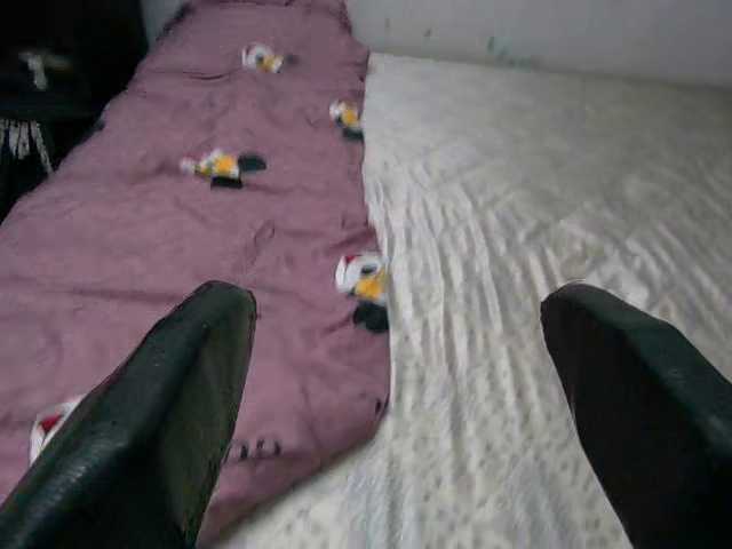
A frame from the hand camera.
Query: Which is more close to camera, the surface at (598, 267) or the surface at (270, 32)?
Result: surface at (598, 267)
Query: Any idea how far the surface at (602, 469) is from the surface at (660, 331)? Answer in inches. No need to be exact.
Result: 1
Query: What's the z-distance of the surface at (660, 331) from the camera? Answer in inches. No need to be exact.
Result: 3
